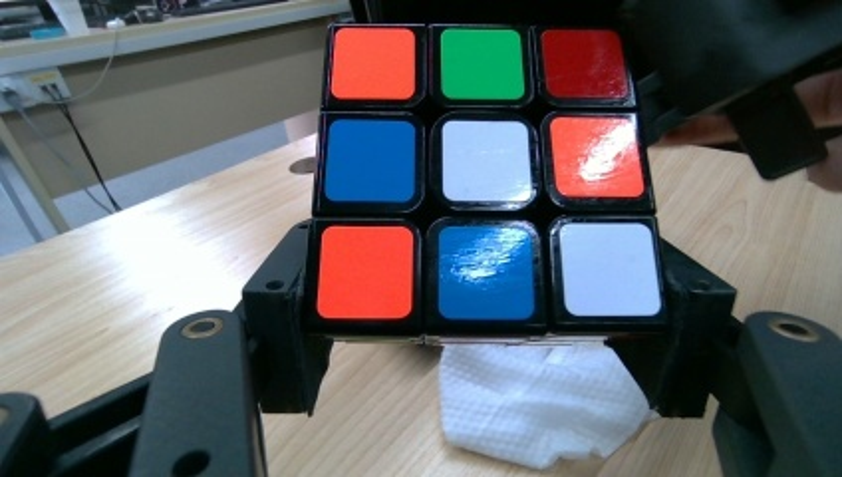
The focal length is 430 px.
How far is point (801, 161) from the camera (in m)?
0.131
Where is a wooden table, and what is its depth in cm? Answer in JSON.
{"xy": [128, 269], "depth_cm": 34.4}
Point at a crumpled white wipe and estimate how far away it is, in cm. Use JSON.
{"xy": [541, 404], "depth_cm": 20.7}
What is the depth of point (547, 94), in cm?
8.6
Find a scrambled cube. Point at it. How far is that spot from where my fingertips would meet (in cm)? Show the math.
Where the fingertips would meet: pixel (458, 246), depth ≈ 11.2 cm
Scrambled cube: pixel (483, 177), depth ≈ 8.2 cm
Forward = object depth − fingertip depth = 8.2 − 11.2 = -3.0 cm
Right of the fingertips ≈ 0.2 cm
Down from the fingertips ≈ -1.3 cm
Distance = √(forward² + right² + down²) = √((-3.0)² + 0.2² + (-1.3)²) = 3.3 cm
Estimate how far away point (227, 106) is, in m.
1.561
